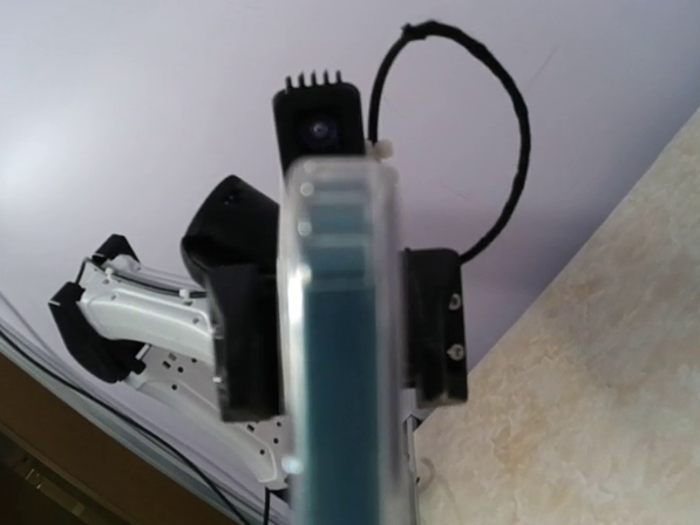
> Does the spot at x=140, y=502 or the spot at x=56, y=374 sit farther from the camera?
the spot at x=140, y=502
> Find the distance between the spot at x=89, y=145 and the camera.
around 0.767 meters
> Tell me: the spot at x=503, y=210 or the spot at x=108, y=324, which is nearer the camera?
the spot at x=108, y=324
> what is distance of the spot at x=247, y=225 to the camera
around 0.328 meters
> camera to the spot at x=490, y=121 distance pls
around 0.739 meters
